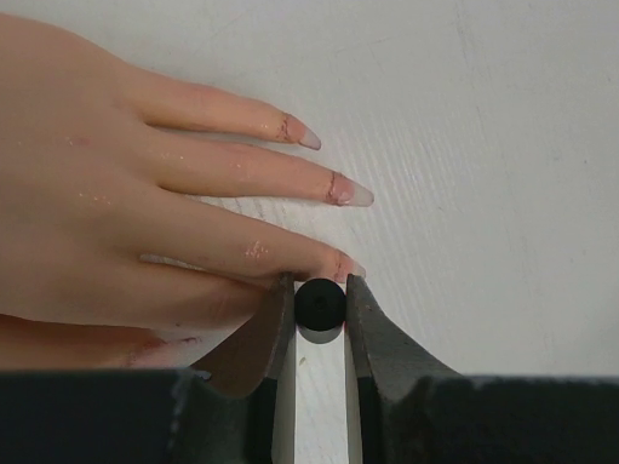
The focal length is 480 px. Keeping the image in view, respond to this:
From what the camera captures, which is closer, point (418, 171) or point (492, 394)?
point (492, 394)

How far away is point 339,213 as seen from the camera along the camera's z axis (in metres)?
0.18

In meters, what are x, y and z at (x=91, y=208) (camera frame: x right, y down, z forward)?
(-0.050, -0.005, 0.112)

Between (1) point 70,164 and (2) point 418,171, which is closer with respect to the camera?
(1) point 70,164

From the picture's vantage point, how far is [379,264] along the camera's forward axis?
189 millimetres

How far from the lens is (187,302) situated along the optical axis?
0.431ft

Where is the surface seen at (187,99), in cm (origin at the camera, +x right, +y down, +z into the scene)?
(-3.4, -3.7, 13.4)

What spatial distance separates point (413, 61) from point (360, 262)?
0.284 ft

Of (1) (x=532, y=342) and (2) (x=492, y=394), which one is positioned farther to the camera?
(1) (x=532, y=342)

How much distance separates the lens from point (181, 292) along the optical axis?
13.0 centimetres

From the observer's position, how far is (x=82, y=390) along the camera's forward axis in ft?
0.11

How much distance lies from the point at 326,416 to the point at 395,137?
0.11 m

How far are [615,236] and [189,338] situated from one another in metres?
0.24

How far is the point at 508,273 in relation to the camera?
0.22 metres

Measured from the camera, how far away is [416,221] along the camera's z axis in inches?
7.75

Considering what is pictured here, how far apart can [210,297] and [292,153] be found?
0.06 m

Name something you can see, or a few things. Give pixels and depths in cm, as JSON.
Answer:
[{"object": "black round brush cap", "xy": [321, 304], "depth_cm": 13.2}]

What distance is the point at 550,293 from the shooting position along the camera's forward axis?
0.771 feet
